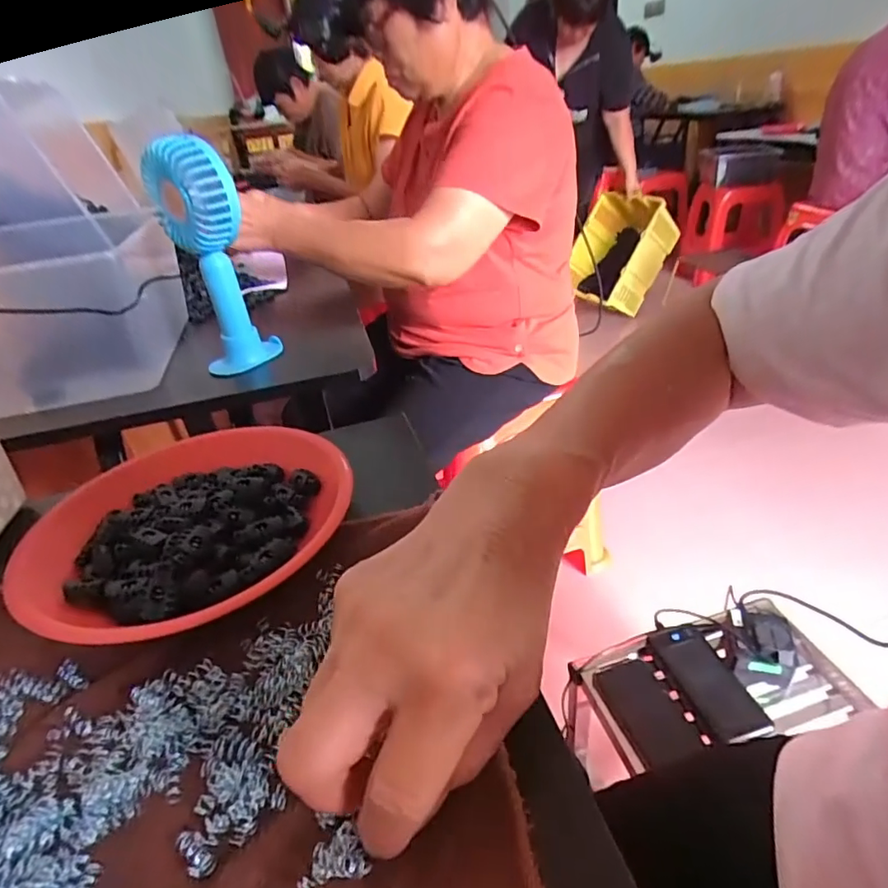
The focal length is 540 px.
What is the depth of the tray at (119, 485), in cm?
34.4
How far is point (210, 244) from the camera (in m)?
0.518
